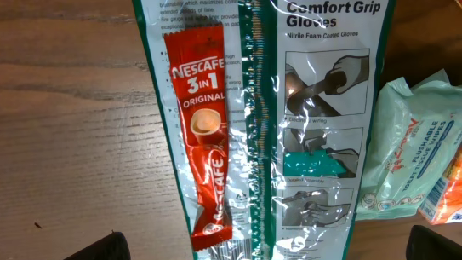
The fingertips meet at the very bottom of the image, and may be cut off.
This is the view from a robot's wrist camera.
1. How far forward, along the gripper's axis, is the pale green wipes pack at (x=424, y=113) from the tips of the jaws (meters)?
0.090 meters.
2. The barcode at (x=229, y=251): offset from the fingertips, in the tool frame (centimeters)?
2.8 centimeters left; 10.2 centimeters down; 10.5 centimeters forward.
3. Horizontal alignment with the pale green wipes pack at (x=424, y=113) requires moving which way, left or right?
Right.
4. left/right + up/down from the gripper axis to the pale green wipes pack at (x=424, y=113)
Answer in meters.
0.098 meters right; 0.023 meters up.
